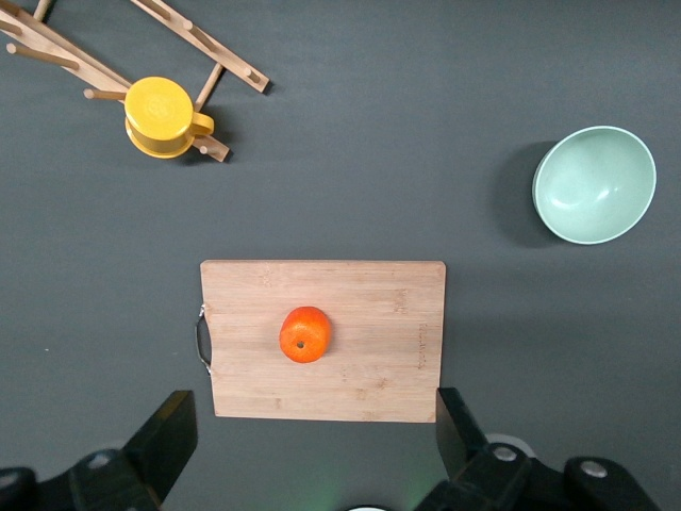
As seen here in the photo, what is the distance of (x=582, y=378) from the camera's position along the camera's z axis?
1.904ft

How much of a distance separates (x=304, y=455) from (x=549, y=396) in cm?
37.4

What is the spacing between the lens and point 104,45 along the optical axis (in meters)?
0.52

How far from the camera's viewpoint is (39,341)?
24.30 inches

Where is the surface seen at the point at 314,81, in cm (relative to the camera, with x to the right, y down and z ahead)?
(-3.7, -22.4, 51.5)

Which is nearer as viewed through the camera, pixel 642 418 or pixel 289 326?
pixel 289 326

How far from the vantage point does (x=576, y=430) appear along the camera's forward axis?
0.60 meters

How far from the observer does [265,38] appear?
19.96 inches

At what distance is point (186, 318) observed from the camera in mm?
595

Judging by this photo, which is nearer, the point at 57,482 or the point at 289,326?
the point at 57,482

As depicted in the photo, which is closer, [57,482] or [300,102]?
[57,482]

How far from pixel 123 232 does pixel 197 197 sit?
12.0 cm

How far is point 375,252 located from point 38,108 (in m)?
0.48

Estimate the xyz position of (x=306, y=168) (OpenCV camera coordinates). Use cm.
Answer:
(-4.8, -11.9, 53.9)

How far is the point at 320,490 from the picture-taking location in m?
0.65

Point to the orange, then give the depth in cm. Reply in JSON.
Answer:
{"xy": [304, 332], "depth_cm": 51.8}

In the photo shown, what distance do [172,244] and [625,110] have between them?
60.9cm

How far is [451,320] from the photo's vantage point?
573 mm
